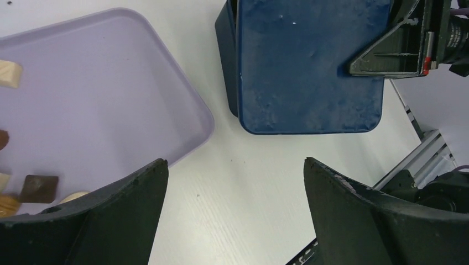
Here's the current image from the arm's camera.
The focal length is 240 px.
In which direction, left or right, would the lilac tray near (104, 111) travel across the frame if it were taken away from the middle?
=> left
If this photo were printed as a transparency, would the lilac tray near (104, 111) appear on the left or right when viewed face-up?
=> left
